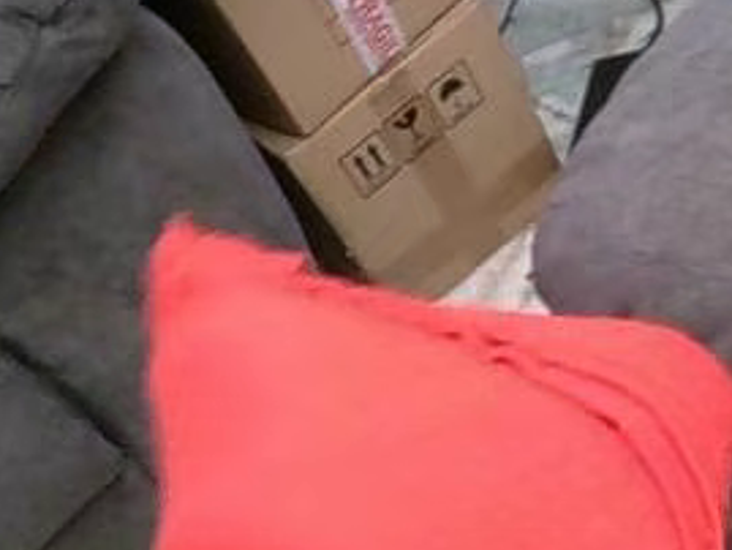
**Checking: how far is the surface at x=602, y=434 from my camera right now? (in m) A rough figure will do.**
Roughly 0.07 metres.

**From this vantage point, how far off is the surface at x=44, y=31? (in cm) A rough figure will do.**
Roughly 66 centimetres.

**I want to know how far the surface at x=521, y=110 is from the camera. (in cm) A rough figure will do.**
Roughly 109 centimetres.

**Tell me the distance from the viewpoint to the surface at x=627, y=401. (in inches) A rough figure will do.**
Roughly 3 inches.

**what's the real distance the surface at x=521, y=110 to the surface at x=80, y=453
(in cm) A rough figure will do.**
Roughly 54 centimetres.

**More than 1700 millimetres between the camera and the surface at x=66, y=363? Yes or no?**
No.

